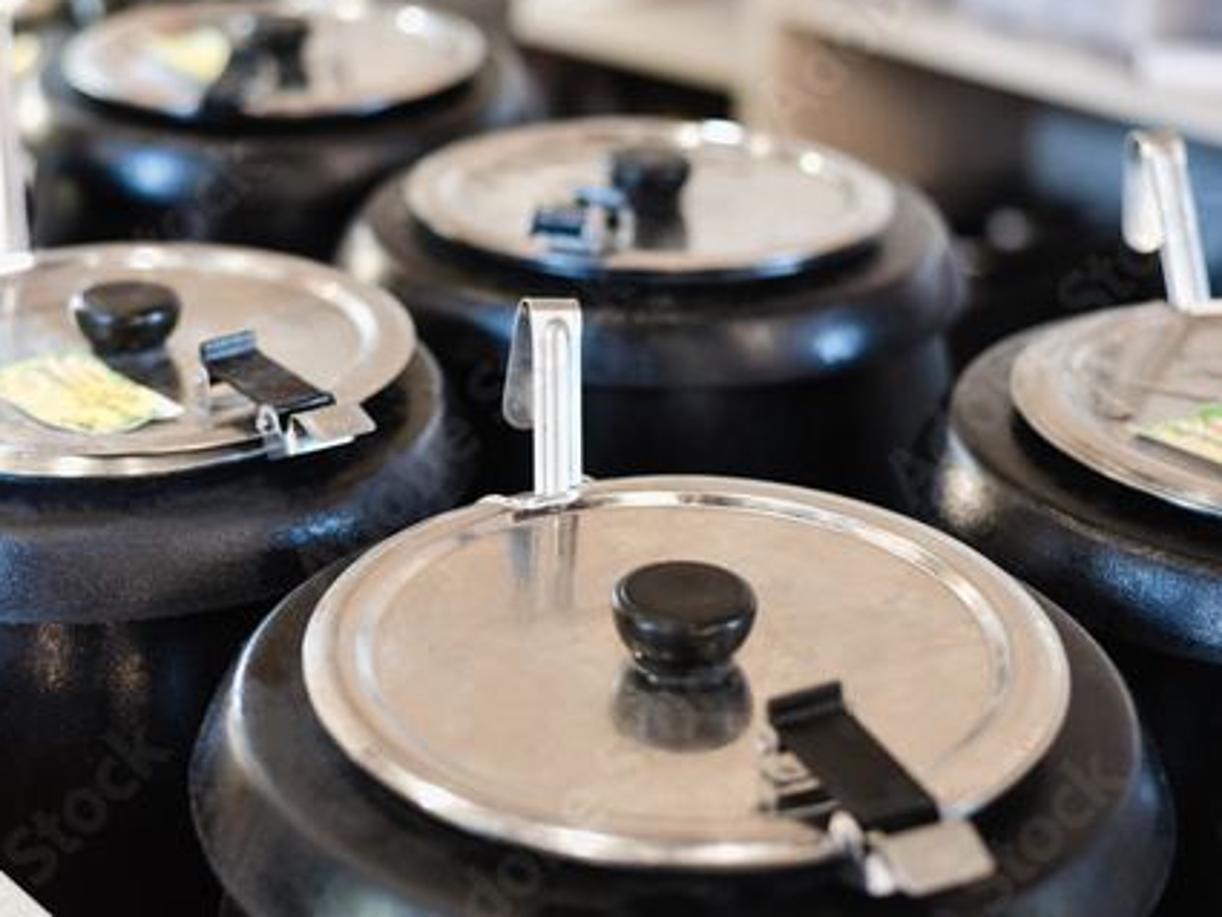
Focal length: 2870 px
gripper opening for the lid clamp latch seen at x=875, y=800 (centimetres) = 3
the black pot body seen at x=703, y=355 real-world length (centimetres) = 30
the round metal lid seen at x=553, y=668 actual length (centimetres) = 28
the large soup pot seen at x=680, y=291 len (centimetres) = 29
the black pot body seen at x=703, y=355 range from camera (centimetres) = 136
